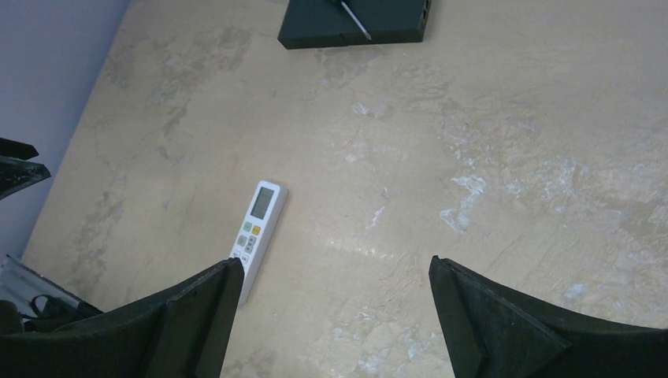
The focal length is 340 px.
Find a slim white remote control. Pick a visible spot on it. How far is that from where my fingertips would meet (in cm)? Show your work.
Where the fingertips would meet: pixel (336, 254), depth ≈ 14.8 cm
Slim white remote control: pixel (263, 213), depth ≈ 40.9 cm
Ahead = object depth - fingertip depth = 40.9 - 14.8 = 26.1 cm
Right of the fingertips ≈ -9.0 cm
Down from the fingertips ≈ -0.3 cm
Distance = √(ahead² + right² + down²) = √(26.1² + (-9.0)² + (-0.3)²) = 27.6 cm
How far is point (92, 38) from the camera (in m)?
0.698
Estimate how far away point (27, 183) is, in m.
0.289
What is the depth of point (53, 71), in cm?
65.4
